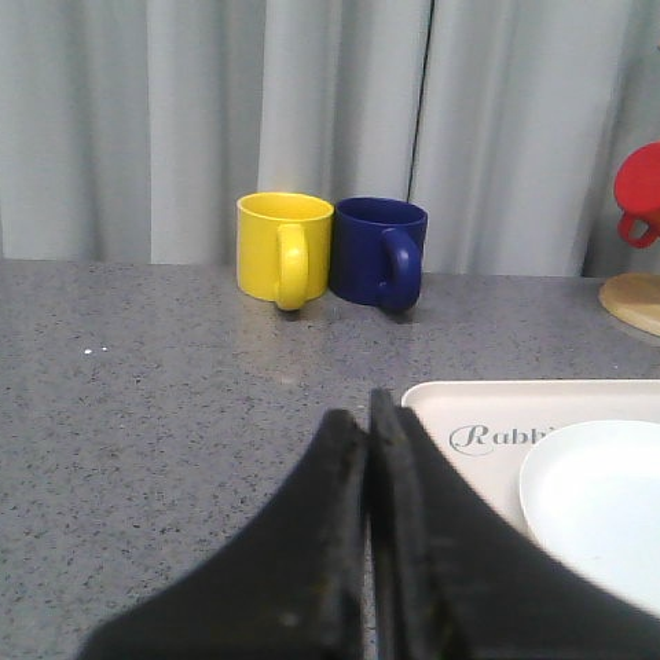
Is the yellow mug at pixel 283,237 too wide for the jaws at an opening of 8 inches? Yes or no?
No.
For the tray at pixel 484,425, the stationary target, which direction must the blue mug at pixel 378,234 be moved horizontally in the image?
right
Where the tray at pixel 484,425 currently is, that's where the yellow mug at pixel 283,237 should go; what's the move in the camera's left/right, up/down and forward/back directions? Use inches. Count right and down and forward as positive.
5.9, 5.4, -4.5
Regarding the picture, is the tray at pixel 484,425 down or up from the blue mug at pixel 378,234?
down
